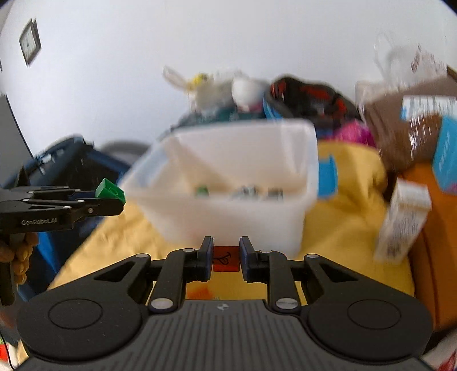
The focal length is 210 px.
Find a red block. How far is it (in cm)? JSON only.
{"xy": [226, 259], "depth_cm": 12.6}
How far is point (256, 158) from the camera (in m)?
0.381
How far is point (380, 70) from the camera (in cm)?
41.3
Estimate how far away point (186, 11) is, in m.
0.488
